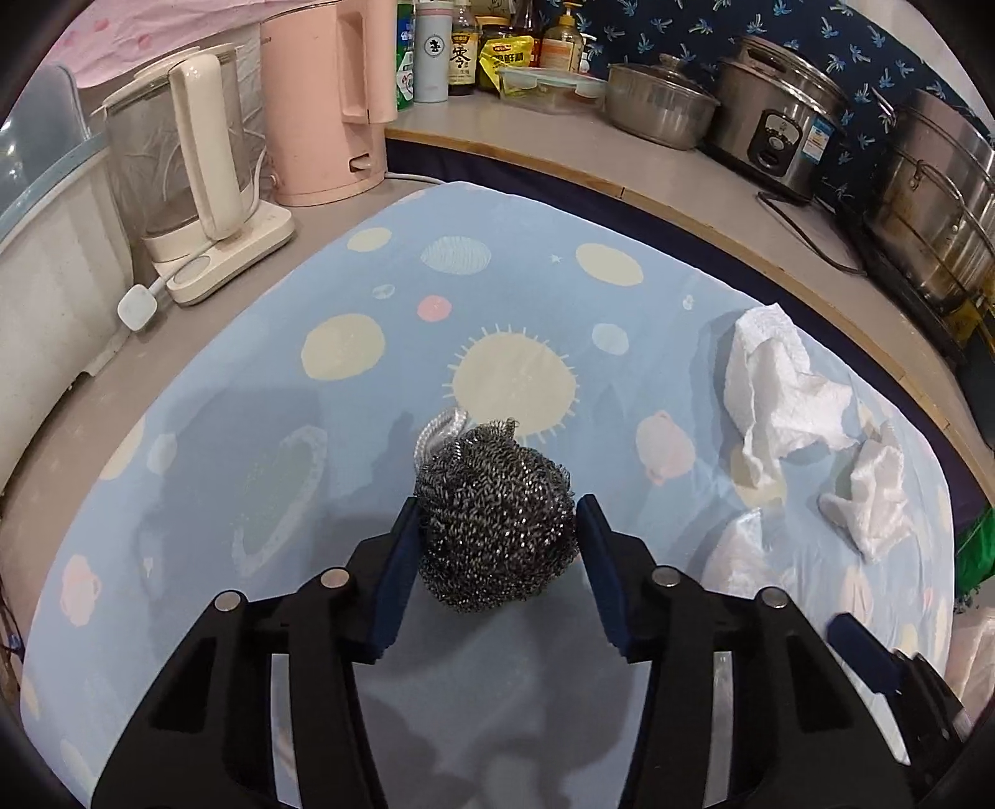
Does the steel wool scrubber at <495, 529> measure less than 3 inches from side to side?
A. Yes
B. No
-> A.
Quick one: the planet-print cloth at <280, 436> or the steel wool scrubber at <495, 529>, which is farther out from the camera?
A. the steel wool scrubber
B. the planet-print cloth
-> B.
